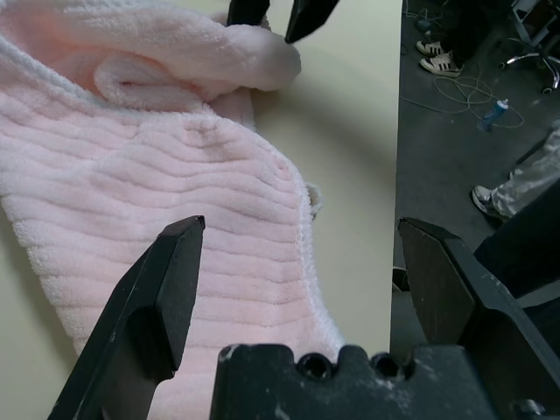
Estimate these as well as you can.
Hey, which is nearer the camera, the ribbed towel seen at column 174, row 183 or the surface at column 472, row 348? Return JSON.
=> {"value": "surface at column 472, row 348"}
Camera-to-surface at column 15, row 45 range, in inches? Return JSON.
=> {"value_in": 8.7}
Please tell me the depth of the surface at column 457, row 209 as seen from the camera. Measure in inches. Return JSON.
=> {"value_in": 54.5}
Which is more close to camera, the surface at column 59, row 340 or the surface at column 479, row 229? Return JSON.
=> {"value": "surface at column 59, row 340"}
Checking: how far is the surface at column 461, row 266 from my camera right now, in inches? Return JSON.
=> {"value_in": 3.4}
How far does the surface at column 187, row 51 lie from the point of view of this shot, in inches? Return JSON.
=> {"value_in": 9.1}
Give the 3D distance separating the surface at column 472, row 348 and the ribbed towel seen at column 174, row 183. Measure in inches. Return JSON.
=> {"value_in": 6.9}
